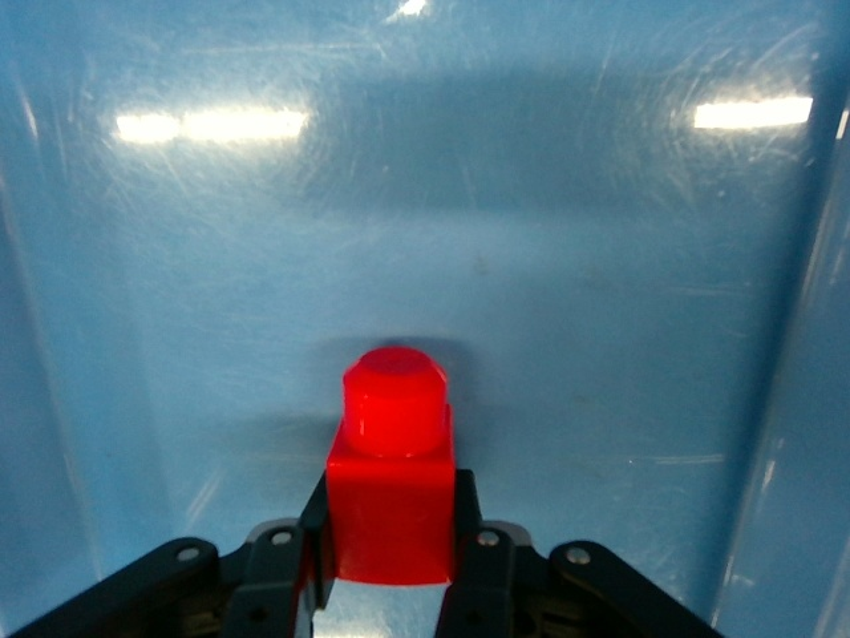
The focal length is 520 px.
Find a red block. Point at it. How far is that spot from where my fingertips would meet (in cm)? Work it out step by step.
Where the fingertips would meet: at (396, 519), depth ≈ 16.4 cm
Red block: at (391, 459), depth ≈ 12.6 cm
Ahead = object depth - fingertip depth = 12.6 - 16.4 = -3.8 cm
Right of the fingertips ≈ 0.1 cm
Down from the fingertips ≈ -2.9 cm
Total distance = sqrt(ahead^2 + right^2 + down^2) = sqrt((-3.8)^2 + 0.1^2 + (-2.9)^2) = 4.8 cm
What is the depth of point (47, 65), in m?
0.12
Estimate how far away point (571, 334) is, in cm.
14.6
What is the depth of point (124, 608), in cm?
9.3
